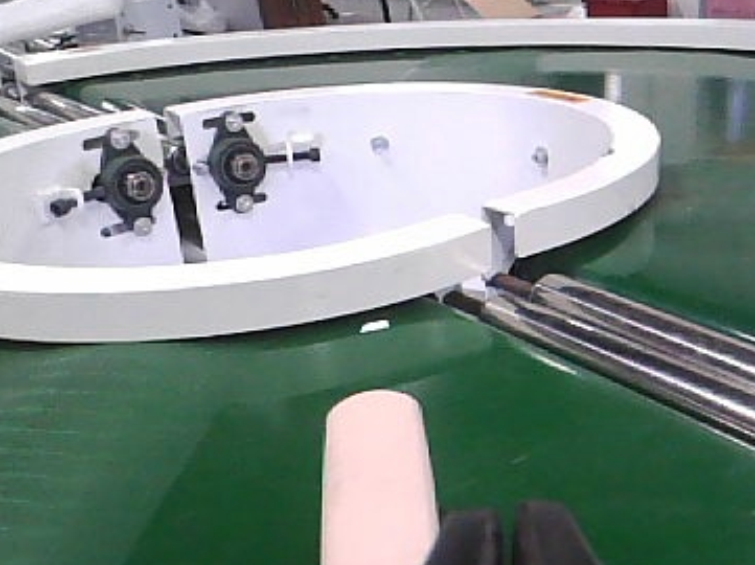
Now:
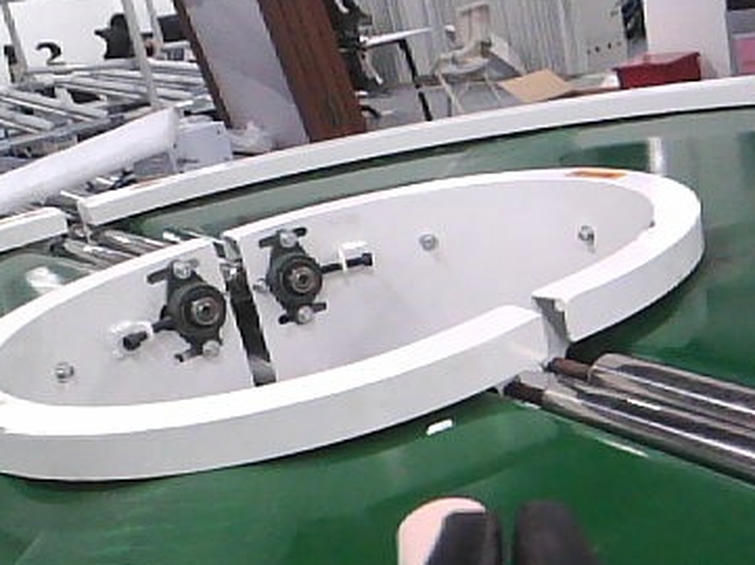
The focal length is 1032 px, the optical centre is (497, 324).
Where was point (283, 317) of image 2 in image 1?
[221, 203]
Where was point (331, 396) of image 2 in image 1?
[266, 281]
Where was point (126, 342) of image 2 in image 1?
[54, 207]
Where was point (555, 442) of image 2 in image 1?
[489, 353]
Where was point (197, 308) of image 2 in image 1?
[132, 182]
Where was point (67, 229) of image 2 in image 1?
[0, 86]
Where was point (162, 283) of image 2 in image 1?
[97, 151]
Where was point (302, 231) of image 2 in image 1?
[249, 116]
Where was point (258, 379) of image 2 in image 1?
[189, 260]
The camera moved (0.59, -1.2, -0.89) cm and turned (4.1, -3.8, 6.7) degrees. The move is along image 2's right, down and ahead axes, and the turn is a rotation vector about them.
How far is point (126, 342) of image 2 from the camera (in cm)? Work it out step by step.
Same point in image 1: (54, 207)
Lens distortion: small
Corrected for the turn = (54, 207) rotated by (-4.1, 3.8, -6.7) degrees = (128, 330)
Shift in y = 330 - 342 = -12 px
Pixels from centre = 330 - 324 = 6 px
Depth = (focal length * move down - pixels from centre * move ahead) / shift = (1032 * (-1.2) - 6 * (-0.89)) / (-12) = (-1238.4 - (-5.34)) / (-12) = -1233.06 / (-12) = 102.8 cm
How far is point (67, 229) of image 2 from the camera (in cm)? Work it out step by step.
Same point in image 1: (0, 86)
Lens distortion: small
Corrected for the turn = (0, 86) rotated by (-4.1, 3.8, -6.7) degrees = (68, 221)
Shift in y = 221 - 229 = -8 px, too small to triangulate
Depth: about 150.5 cm
